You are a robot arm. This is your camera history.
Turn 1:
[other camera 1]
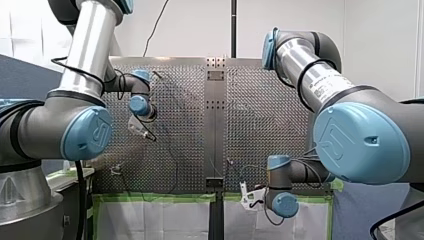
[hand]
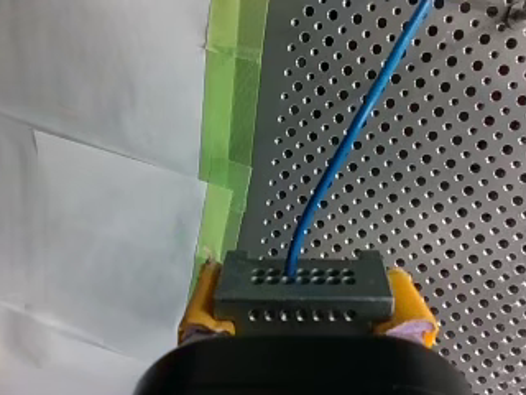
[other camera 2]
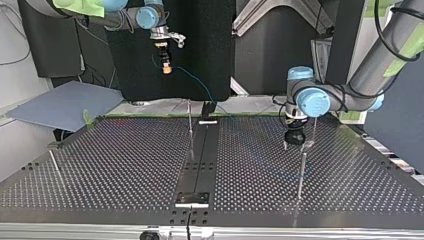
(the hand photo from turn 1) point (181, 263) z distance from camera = 52.0 centimeters
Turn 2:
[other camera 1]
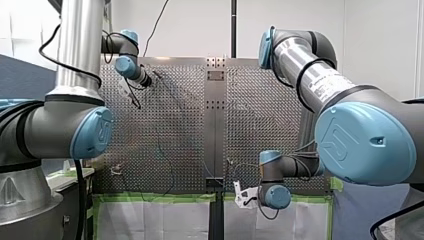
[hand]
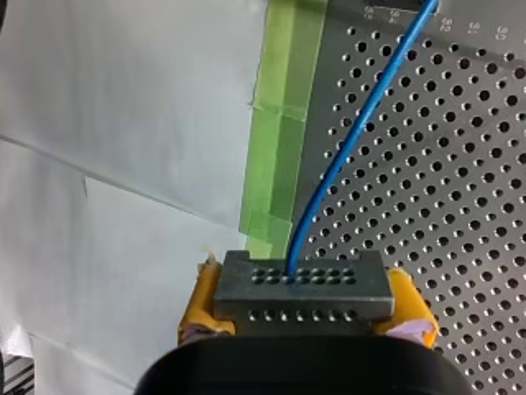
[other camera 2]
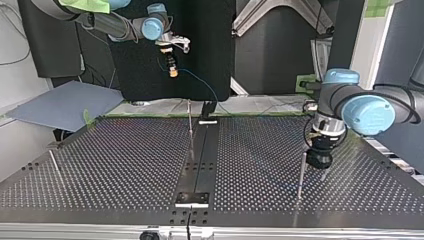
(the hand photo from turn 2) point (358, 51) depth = 39.7 centimeters
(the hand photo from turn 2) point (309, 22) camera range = 40.7 centimeters
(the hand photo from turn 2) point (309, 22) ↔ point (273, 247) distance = 20.1 centimeters
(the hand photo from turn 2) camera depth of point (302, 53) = 41.4 centimeters
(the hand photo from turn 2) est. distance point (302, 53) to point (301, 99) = 3.7 centimeters
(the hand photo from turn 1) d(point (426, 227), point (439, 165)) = 5.8 centimeters
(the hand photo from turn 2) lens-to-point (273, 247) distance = 46.7 centimeters
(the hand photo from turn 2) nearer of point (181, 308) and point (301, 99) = point (301, 99)
